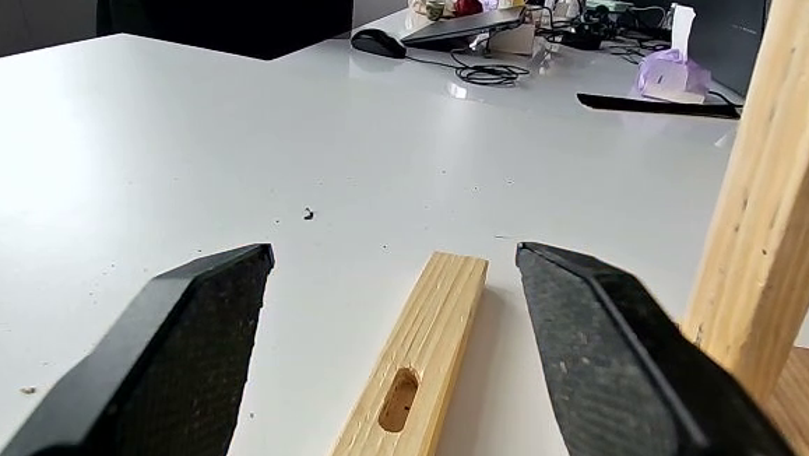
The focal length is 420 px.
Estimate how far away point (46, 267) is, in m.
0.23
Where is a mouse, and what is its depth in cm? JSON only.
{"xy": [373, 41], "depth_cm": 77.3}
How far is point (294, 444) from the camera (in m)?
0.17
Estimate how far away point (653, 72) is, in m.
0.73
